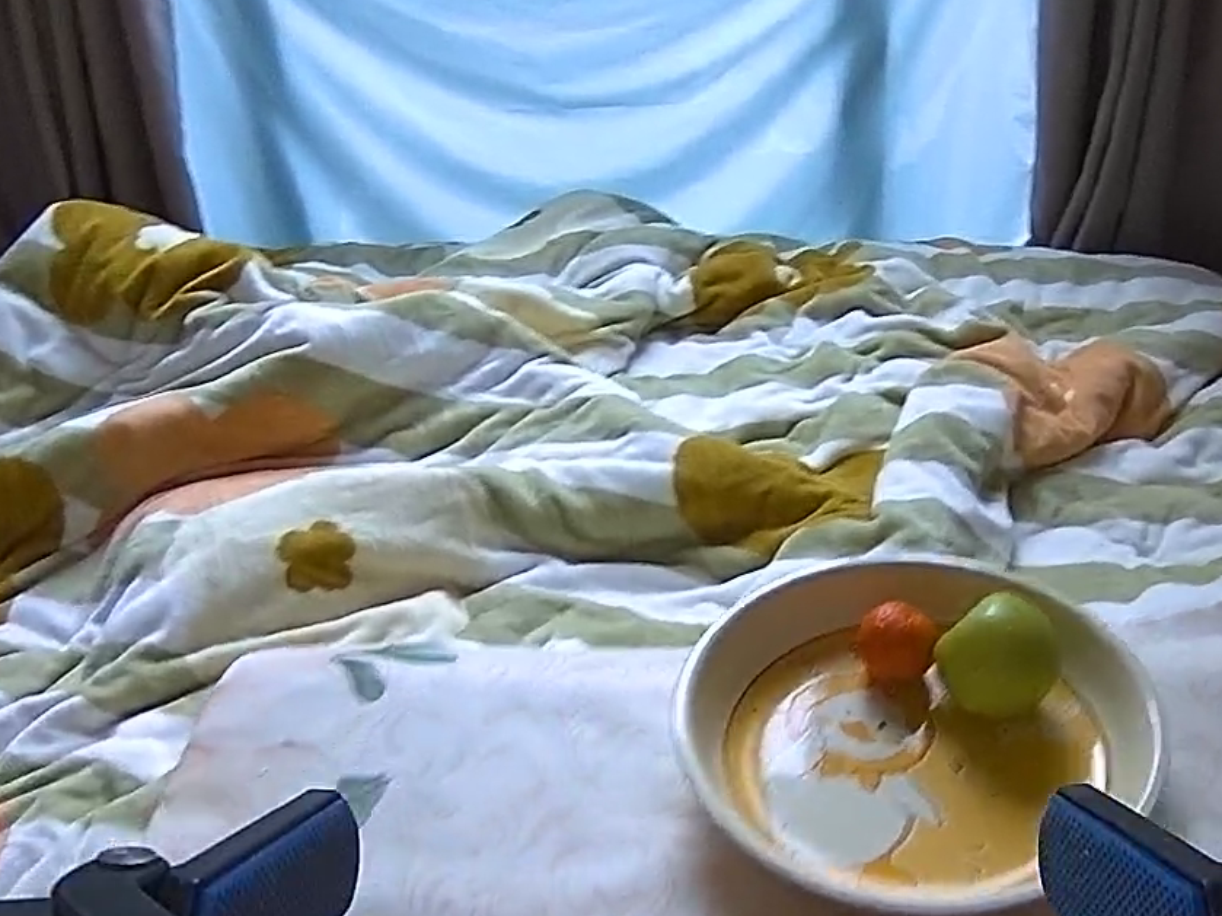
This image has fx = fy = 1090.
**please estimate depth for the blue sheet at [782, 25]**
141.5cm

**Could a parallel gripper set to 10cm close around the green apple? True or false?**
true

**What distance separates the green apple from the camera?**
42.1cm

